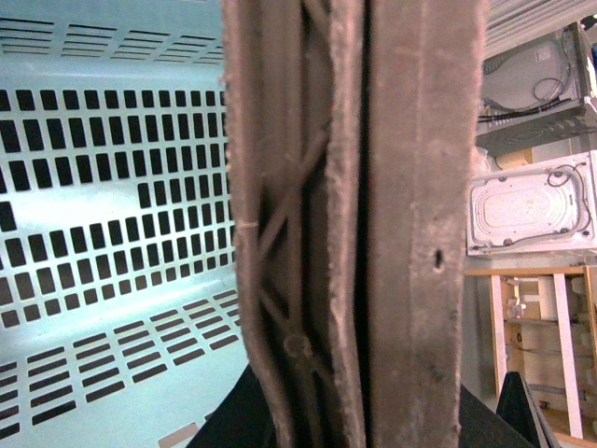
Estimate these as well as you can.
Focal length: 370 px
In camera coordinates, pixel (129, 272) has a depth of 31.0 centimeters.
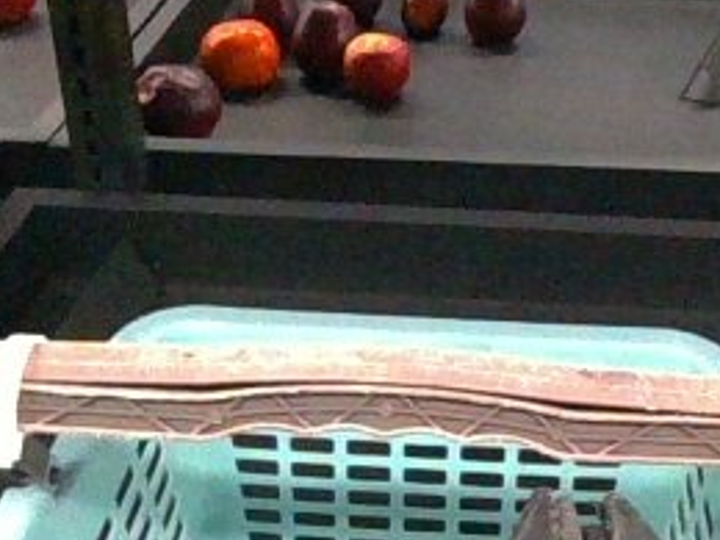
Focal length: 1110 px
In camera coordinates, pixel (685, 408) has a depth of 28.1 centimeters.
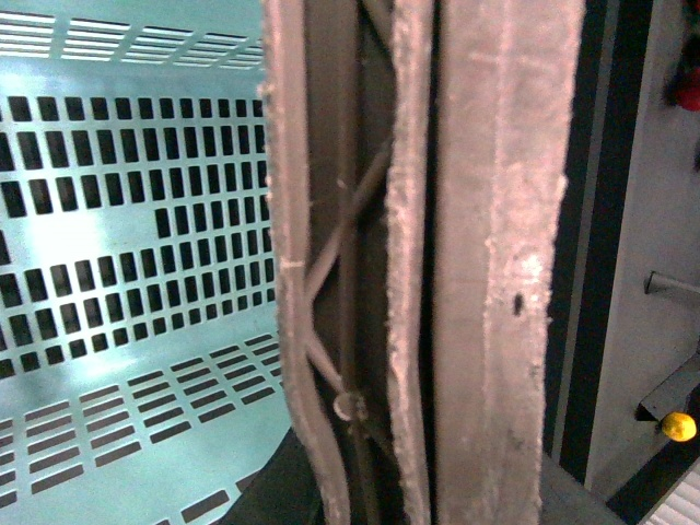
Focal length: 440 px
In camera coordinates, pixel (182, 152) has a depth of 30.1 centimeters.
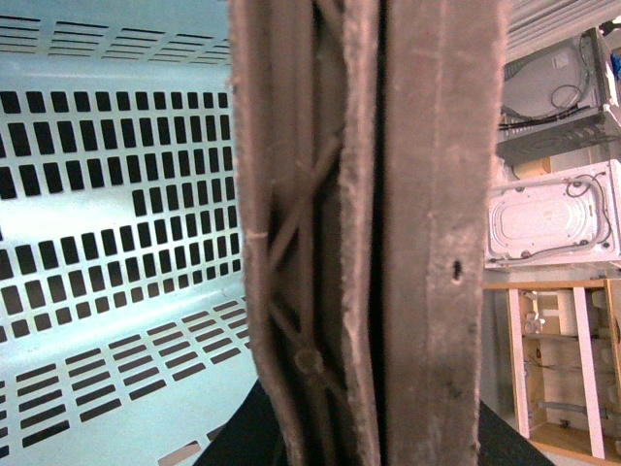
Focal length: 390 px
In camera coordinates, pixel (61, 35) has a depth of 20.2 centimeters.
